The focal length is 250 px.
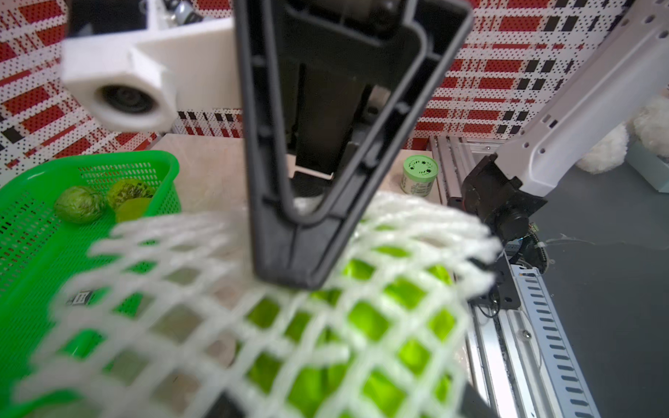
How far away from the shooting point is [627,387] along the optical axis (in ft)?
0.938

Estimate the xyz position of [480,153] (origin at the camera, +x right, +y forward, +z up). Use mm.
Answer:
(348, 579, 125)

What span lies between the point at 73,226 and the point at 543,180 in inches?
29.18

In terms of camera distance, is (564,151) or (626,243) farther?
(626,243)

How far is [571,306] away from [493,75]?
43.2 cm

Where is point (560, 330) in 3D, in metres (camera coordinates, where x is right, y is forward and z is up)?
(0.305, 0.327, -0.154)

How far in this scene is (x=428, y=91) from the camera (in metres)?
0.065

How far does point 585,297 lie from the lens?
354mm

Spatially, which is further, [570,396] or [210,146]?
[210,146]

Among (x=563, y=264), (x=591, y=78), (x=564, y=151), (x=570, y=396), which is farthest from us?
(x=563, y=264)

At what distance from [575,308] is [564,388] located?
4.47 inches

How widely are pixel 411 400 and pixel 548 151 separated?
0.998 ft

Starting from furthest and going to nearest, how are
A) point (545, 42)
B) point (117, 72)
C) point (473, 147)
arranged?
point (473, 147)
point (545, 42)
point (117, 72)

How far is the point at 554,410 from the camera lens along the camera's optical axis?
0.275m

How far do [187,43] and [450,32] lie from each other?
9.9 centimetres

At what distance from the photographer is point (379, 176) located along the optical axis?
6.1cm

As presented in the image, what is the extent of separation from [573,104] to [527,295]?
25.4 cm

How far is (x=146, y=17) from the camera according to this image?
4.02 inches

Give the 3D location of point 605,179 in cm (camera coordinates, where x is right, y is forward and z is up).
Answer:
(57.1, 50.5, 5.8)

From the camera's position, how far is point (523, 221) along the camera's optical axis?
29.7 cm

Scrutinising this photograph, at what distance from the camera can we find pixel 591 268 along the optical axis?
38.2cm

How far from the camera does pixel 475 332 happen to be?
13.18 inches

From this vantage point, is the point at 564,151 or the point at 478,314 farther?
the point at 478,314
